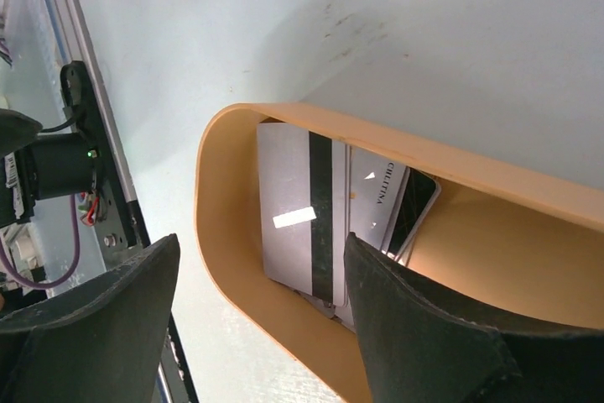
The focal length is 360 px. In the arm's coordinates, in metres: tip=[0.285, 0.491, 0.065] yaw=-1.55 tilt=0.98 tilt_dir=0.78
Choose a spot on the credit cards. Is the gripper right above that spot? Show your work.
Credit cards: pixel (300, 217)
Going straight down, the gripper lands at: (313, 224)
Offset right in the picture ≈ -0.008 m
Offset up in the picture ≈ 0.002 m
Picture right, in the arm's axes = (cos(yaw), sin(yaw)) = (cos(-1.55), sin(-1.55)) = (0.021, -1.000)
Picture up, in the arm's axes = (-sin(yaw), cos(yaw)) = (1.000, 0.021)
Move = offset right × picture right + offset up × picture up = -0.008 × (0.021, -1.000) + 0.002 × (1.000, 0.021) = (0.002, 0.008) m
New position = tip + move = (0.285, 0.491) + (0.002, 0.008) = (0.287, 0.499) m
Distance to move = √(0.002² + 0.008²) = 0.008 m
Lined up (within 0.02 m)? 0.008 < 0.02, so yes
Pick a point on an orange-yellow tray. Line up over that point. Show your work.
Orange-yellow tray: pixel (225, 217)
Going straight down, the gripper lands at: (313, 224)
Offset right in the picture ≈ -0.055 m
Offset up in the picture ≈ -0.006 m
Picture right, in the arm's axes = (cos(yaw), sin(yaw)) = (cos(-1.55), sin(-1.55)) = (0.021, -1.000)
Picture up, in the arm's axes = (-sin(yaw), cos(yaw)) = (1.000, 0.021)
Move = offset right × picture right + offset up × picture up = -0.055 × (0.021, -1.000) + (-0.006) × (1.000, 0.021) = (-0.007, 0.055) m
New position = tip + move = (0.285, 0.491) + (-0.007, 0.055) = (0.278, 0.546) m
Distance to move = √((-0.007)² + 0.055²) = 0.055 m
Lined up already (within 0.02 m)? 0.055 ≥ 0.02, so no
